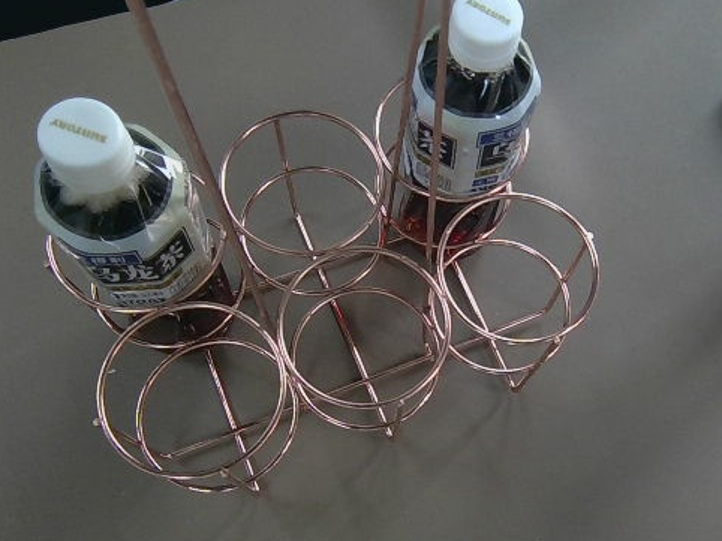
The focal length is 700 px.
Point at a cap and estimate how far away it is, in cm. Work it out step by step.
Pixel: (486, 21)
Edge pixels: (448, 33), (520, 33)
Span in the image = 520 - 448 = 72 px
Real span ≈ 3.2 cm
Distance from the camera = focal length × real span / span in the image = 700 × 3.2 / 72 = 31.1 cm
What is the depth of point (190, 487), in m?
0.41
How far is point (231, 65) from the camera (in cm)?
51.4
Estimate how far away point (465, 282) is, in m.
0.48
